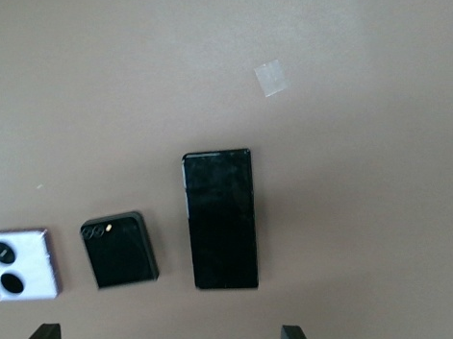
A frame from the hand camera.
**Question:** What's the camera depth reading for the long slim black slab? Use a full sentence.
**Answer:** The camera is separated from the long slim black slab by 39.7 cm.

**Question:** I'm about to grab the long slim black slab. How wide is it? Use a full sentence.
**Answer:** In reality, the long slim black slab is 6.9 cm wide.

